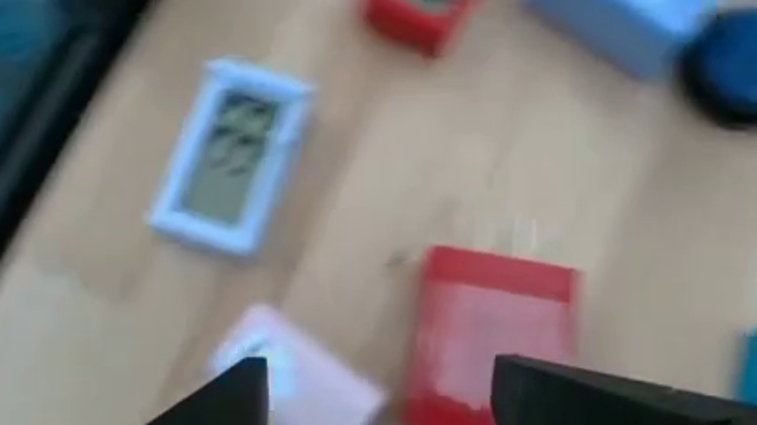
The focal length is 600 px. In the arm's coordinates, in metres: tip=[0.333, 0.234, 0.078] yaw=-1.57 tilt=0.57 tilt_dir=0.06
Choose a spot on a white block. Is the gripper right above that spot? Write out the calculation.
White block: at (299, 396)
Spot straight below the gripper: (377, 392)
Offset right in the image ≈ -0.020 m
Offset up in the image ≈ -0.002 m
Image right, in the arm's axes = (cos(yaw), sin(yaw)) = (cos(-1.57), sin(-1.57)) = (0.001, -1.000)
Image up, in the arm's axes = (-sin(yaw), cos(yaw)) = (1.000, 0.001)
Move = offset right × image right + offset up × image up = -0.020 × (0.001, -1.000) + (-0.002) × (1.000, 0.001) = (-0.002, 0.020) m
New position = tip + move = (0.333, 0.234) + (-0.002, 0.020) = (0.331, 0.254) m
Length of the move = √((-0.002)² + 0.020²) = 0.02010 m
Lined up (within 0.02 m)? 0.02010 ≥ 0.02, so no
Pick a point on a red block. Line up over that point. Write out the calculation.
Red block: at (490, 339)
Spot straight below the gripper: (377, 392)
Offset right in the image ≈ 0.033 m
Offset up in the image ≈ 0.015 m
Image right, in the arm's axes = (cos(yaw), sin(yaw)) = (cos(-1.57), sin(-1.57)) = (0.001, -1.000)
Image up, in the arm's axes = (-sin(yaw), cos(yaw)) = (1.000, 0.001)
Move = offset right × image right + offset up × image up = 0.033 × (0.001, -1.000) + 0.015 × (1.000, 0.001) = (0.015, -0.033) m
New position = tip + move = (0.333, 0.234) + (0.015, -0.033) = (0.348, 0.201) m
Length of the move = √(0.015² + (-0.033)²) = 0.036 m
Lined up to begin with (within 0.02 m)? 0.036 ≥ 0.02, so no
